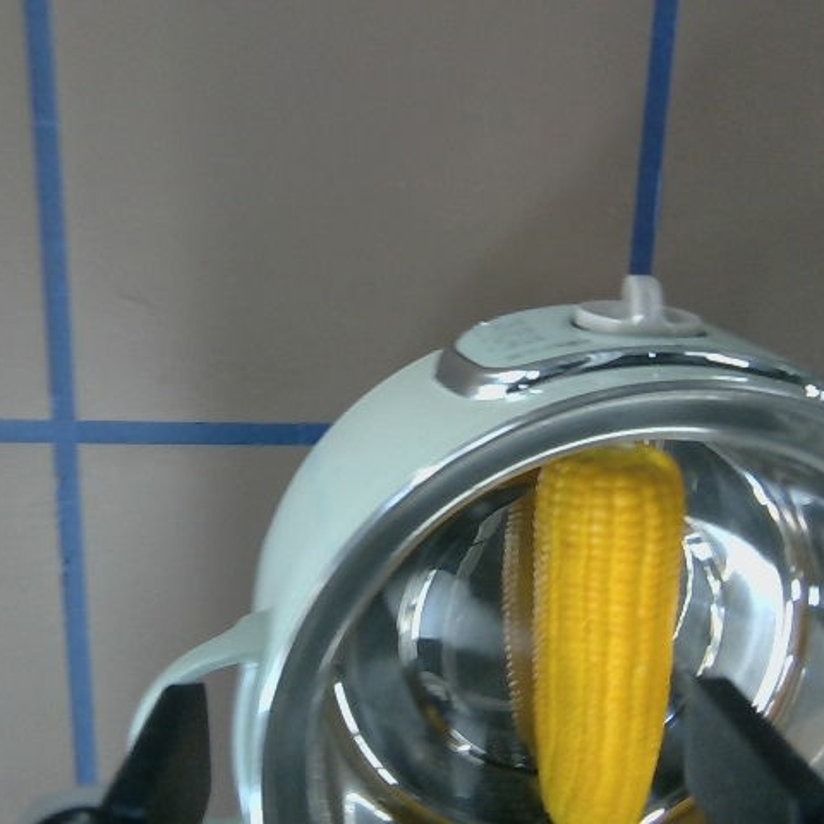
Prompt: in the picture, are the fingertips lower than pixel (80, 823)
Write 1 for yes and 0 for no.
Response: 0

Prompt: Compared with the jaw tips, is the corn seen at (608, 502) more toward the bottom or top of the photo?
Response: top

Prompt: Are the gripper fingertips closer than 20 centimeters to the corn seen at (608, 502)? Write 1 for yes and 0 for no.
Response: 1

